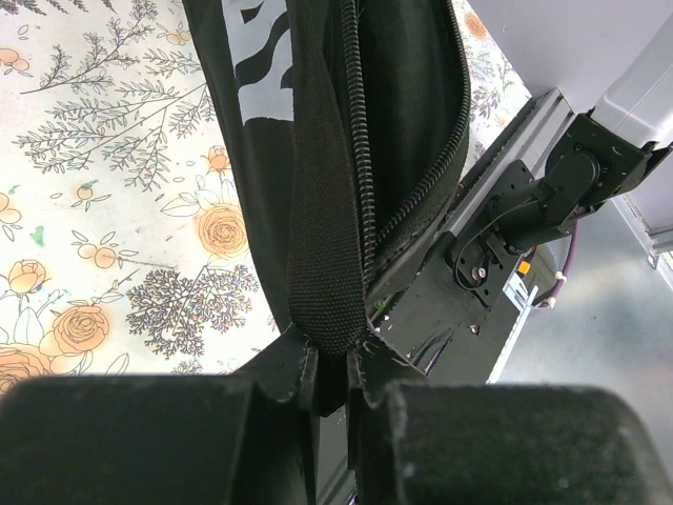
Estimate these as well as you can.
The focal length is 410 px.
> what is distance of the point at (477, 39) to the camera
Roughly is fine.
538 mm
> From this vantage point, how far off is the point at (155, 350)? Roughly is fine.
244 mm
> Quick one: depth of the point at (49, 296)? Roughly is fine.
224 mm
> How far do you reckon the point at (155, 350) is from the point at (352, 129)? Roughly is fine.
194 mm
